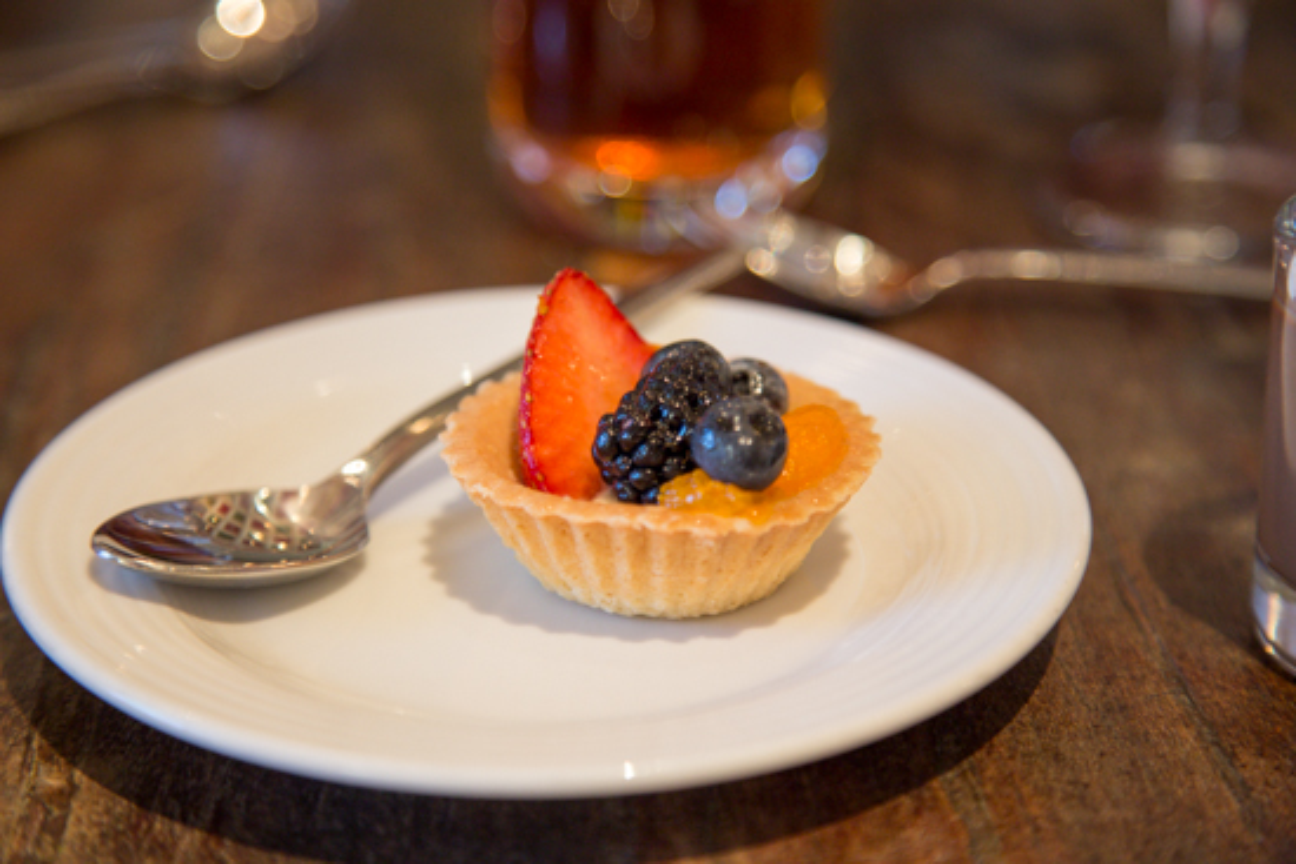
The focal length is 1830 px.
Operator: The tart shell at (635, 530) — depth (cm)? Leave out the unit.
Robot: 28.1
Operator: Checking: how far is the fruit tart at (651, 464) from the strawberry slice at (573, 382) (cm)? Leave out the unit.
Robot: 2.3
